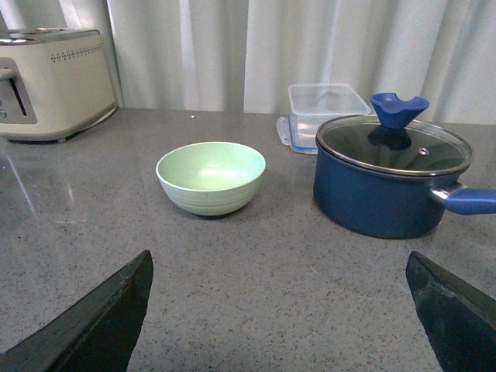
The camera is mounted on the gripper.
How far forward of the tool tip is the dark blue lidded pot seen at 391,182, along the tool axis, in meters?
roughly 0.189 meters
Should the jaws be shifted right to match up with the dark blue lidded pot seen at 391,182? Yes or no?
yes
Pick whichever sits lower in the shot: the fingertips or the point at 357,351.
the point at 357,351
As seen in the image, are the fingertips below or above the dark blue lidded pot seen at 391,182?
below
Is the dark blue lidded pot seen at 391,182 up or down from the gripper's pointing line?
down
